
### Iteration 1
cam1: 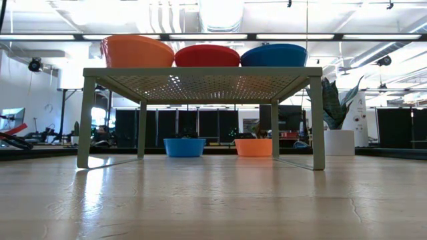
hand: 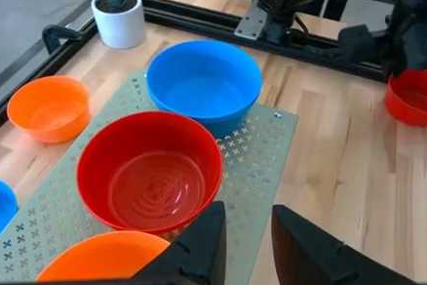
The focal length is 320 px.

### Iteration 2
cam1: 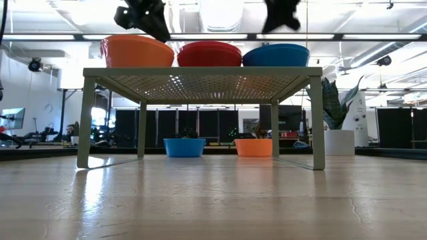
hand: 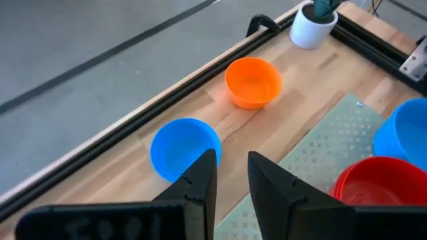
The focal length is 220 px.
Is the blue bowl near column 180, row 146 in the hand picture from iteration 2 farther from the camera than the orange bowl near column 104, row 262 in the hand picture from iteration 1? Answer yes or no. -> Yes
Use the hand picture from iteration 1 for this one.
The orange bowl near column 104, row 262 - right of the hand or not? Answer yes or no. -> No
